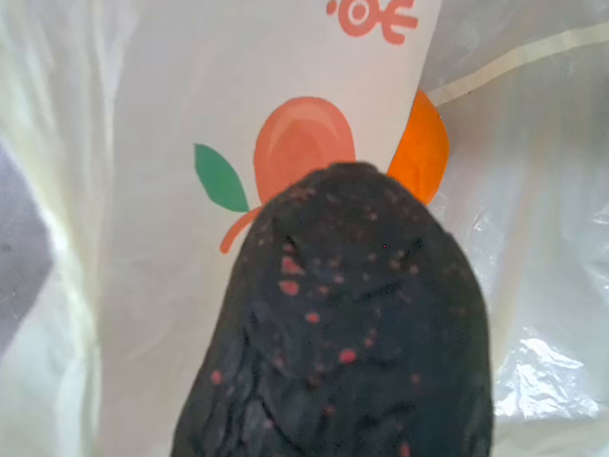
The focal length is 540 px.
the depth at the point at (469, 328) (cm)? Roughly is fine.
8 centimetres from the camera.
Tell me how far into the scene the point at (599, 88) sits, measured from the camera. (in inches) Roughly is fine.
Approximately 10 inches.
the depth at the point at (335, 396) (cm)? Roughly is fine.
About 7 centimetres from the camera.
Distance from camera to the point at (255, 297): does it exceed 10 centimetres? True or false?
false
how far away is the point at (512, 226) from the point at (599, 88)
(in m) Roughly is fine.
roughly 0.07 metres
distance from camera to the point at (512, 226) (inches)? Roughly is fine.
The depth is 11 inches.
